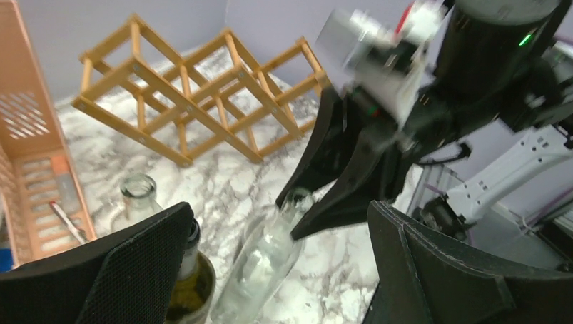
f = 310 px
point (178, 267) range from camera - 13 centimetres
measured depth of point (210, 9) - 90 centimetres
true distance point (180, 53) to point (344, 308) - 79 centimetres
